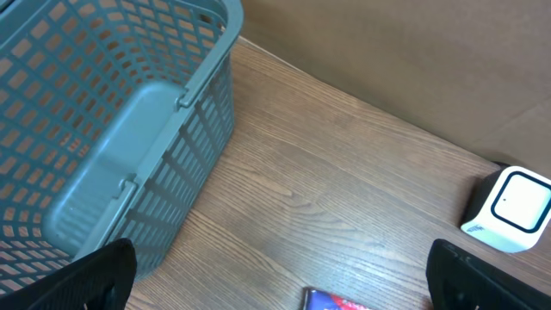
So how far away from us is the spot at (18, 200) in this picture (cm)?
43.5 cm.
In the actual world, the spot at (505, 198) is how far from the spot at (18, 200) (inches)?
30.6 in.
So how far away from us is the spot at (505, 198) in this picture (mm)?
448 mm.
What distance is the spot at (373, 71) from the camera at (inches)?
21.6 in.
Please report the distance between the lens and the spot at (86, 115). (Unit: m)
0.495 m.
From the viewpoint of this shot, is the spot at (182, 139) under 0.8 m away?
Yep.
